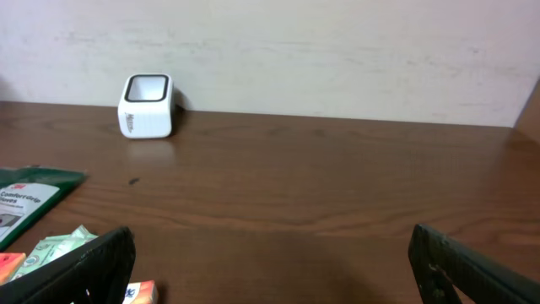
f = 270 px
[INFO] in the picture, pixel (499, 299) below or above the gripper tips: below
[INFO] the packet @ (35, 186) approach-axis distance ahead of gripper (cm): 22.5
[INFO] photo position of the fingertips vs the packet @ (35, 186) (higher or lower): lower
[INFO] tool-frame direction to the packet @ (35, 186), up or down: down
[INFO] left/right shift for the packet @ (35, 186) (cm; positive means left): +30.1
